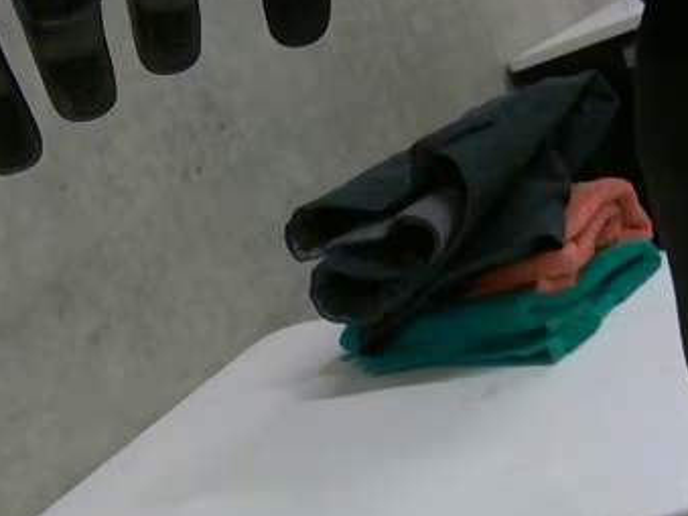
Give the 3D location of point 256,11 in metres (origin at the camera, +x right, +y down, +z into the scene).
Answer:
(-0.114, -0.317, 1.072)

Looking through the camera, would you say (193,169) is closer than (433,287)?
No

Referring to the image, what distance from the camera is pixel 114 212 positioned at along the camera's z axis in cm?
82.0

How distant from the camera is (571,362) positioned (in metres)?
0.564

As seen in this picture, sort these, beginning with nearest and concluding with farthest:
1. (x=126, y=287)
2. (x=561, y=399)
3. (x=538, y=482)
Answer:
(x=538, y=482), (x=561, y=399), (x=126, y=287)

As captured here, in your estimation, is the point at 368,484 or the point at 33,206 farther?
the point at 33,206

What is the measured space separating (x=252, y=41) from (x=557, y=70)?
935mm

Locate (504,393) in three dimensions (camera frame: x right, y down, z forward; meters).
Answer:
(0.112, 0.095, 0.555)

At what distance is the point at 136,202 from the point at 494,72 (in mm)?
1032

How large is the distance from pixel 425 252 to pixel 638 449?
0.658 feet

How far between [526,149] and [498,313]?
117mm

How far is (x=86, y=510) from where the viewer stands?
64.3cm

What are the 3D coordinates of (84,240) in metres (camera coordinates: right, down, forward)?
(-0.255, -0.016, 0.782)

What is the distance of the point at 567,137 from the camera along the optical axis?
619mm

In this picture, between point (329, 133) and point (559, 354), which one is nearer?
point (559, 354)

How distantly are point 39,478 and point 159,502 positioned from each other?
0.520 ft

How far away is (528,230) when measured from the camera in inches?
21.69

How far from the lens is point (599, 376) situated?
0.528m

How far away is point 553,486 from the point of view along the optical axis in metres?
0.425

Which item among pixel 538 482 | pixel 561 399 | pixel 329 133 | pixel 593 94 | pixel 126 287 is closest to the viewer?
pixel 538 482

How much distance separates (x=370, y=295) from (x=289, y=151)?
1.680 feet

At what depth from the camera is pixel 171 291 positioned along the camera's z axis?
2.822 ft

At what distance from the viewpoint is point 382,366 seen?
0.671m
